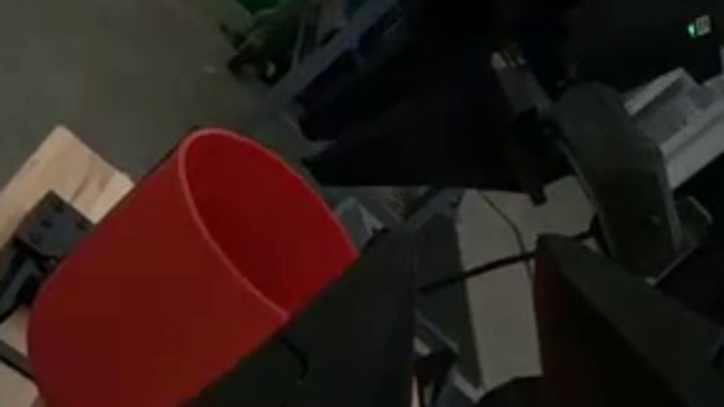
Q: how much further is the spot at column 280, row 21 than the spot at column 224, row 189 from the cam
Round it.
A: Behind the spot at column 224, row 189, at a greater camera distance, sits the spot at column 280, row 21, by 291 cm.
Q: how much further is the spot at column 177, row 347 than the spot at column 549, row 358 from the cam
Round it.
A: Behind the spot at column 549, row 358, at a greater camera distance, sits the spot at column 177, row 347, by 18 cm.
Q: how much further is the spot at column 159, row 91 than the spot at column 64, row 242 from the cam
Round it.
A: Behind the spot at column 64, row 242, at a greater camera distance, sits the spot at column 159, row 91, by 214 cm.
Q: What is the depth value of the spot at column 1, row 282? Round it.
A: The spot at column 1, row 282 lies at roughly 48 cm from the camera.
